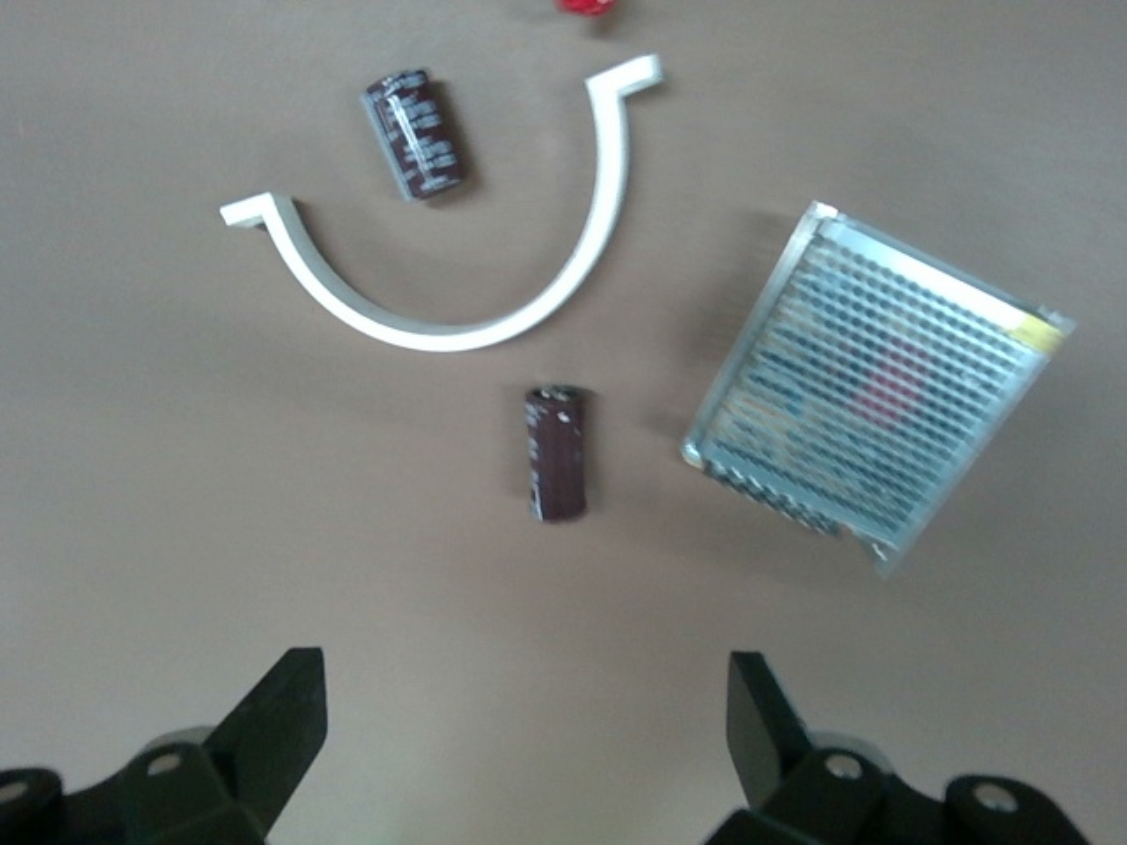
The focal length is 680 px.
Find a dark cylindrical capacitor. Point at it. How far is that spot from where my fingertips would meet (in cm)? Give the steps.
Where the fingertips would meet: pixel (526, 688), depth ≈ 16.4 cm
Dark cylindrical capacitor: pixel (553, 409), depth ≈ 31.7 cm
Forward = object depth − fingertip depth = 31.7 − 16.4 = 15.3 cm
Right of the fingertips ≈ 0.3 cm
Down from the fingertips ≈ -7.2 cm
Straight-line distance = √(forward² + right² + down²) = √(15.3² + 0.3² + (-7.2)²) = 16.9 cm
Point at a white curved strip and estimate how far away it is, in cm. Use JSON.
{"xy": [608, 88], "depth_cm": 26.9}
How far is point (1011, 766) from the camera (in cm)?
37.5
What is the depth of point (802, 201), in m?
0.29
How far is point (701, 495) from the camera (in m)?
0.34
